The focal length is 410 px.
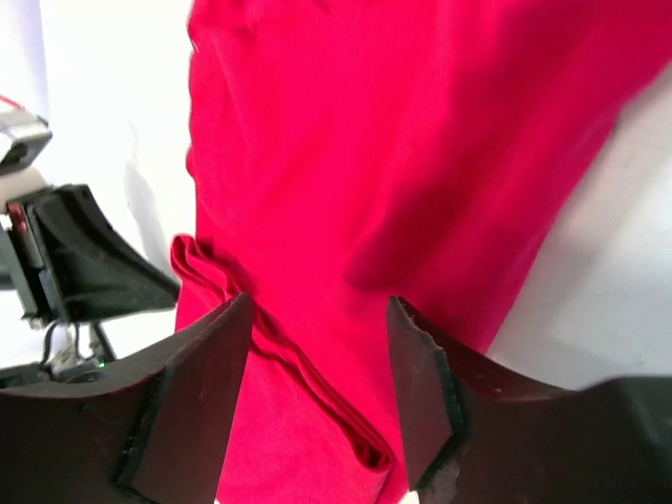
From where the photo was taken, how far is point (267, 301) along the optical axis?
0.769ft

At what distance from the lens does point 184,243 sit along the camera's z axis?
29.2 cm

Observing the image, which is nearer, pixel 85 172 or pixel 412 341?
pixel 412 341

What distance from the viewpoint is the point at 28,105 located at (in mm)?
633

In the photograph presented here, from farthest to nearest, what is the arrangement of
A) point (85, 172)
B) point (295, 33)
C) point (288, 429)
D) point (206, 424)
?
point (85, 172) > point (288, 429) > point (295, 33) > point (206, 424)

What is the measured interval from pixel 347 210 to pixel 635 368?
0.114 metres

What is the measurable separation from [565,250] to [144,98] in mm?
342

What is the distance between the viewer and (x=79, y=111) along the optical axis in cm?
50.0

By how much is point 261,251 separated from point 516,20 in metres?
0.160

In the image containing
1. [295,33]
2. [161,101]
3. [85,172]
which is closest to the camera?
[295,33]

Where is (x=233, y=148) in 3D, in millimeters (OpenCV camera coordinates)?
(-57, -61, 229)

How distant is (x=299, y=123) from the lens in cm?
18.8

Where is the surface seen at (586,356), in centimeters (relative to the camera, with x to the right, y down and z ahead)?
(7.6, 3.0, 12.4)

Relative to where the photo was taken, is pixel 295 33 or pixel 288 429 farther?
pixel 288 429

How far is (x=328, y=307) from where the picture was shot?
7.57 inches

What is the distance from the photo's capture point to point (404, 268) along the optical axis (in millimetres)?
160

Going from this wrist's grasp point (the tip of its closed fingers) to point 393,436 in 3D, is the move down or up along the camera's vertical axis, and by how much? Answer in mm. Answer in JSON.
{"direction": "down", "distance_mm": 61}

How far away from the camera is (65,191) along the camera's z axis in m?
0.318

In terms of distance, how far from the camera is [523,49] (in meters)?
0.112

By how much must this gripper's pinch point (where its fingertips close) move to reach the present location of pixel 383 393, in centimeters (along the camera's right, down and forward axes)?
(2.7, 4.2, 3.0)

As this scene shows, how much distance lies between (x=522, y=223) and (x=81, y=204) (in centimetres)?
33.0

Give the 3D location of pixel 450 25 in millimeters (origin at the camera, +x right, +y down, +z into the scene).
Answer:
(34, -69, 122)

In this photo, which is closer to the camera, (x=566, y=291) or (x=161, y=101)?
(x=566, y=291)

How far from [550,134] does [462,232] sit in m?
0.040

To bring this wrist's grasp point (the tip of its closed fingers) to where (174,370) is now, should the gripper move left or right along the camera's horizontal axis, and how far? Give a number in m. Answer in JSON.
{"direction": "left", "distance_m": 0.026}

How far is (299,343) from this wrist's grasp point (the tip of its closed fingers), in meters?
0.077

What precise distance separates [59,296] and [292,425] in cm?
20.7
